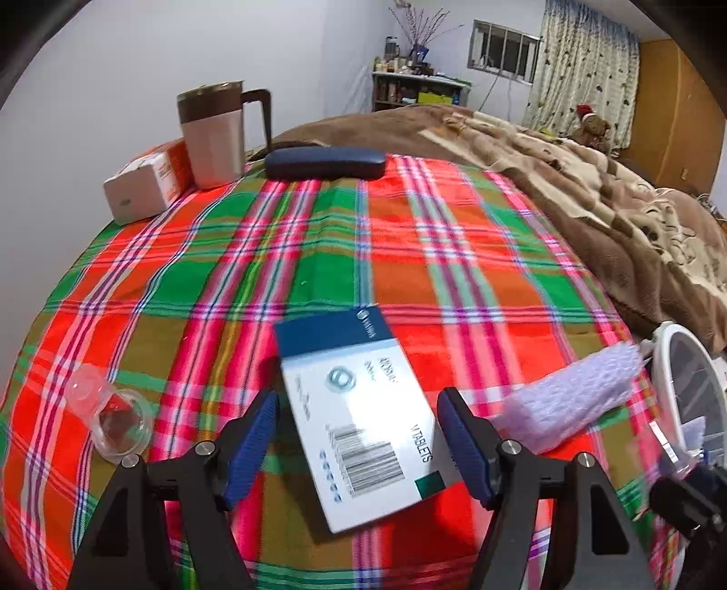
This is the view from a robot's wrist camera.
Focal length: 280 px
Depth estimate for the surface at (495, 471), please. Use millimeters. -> 65 millimeters
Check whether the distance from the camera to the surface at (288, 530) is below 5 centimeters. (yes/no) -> no
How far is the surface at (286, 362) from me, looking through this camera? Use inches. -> 4.4 inches
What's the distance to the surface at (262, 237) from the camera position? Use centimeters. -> 21.3 centimeters
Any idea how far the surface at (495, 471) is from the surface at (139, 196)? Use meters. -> 0.378 meters
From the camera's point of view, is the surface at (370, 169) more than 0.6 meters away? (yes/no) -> no
